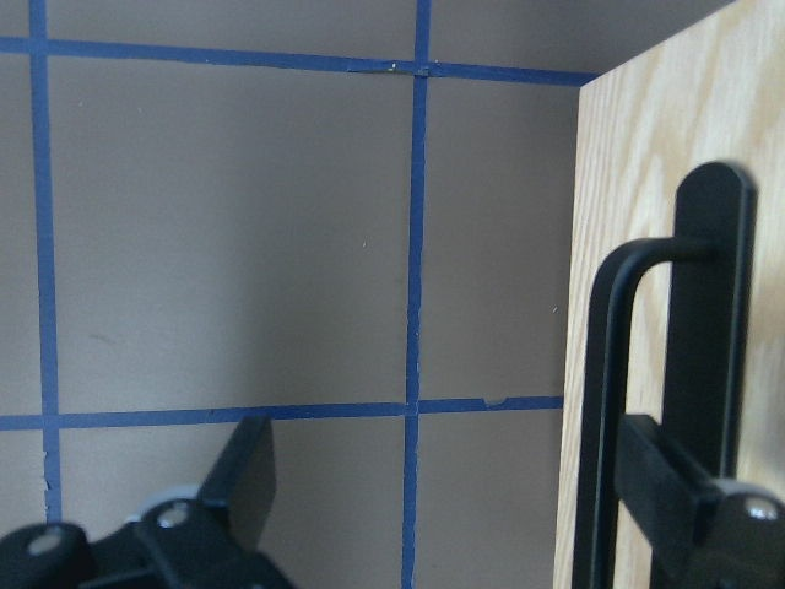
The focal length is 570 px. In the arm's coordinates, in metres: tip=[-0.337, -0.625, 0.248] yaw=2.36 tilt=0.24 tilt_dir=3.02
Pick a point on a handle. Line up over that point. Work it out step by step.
Handle: at (705, 308)
Spot straight below the gripper: (361, 328)
Gap right in the image ≈ 0.105 m
Gap up in the image ≈ 0.029 m
Image right, in the arm's axes = (cos(yaw), sin(yaw)) = (cos(2.36), sin(2.36)) = (-0.710, 0.704)
Image up, in the arm's axes = (-sin(yaw), cos(yaw)) = (-0.704, -0.710)
Move = gap right × image right + gap up × image up = 0.105 × (-0.710, 0.704) + 0.029 × (-0.704, -0.710) = (-0.095, 0.053) m
Goal = tip + move = (-0.337, -0.625) + (-0.095, 0.053) = (-0.432, -0.572) m
Length of the move = √((-0.095)² + 0.053²) = 0.109 m
Lined up before the move (within 0.02 m)? 0.109 ≥ 0.02, so no
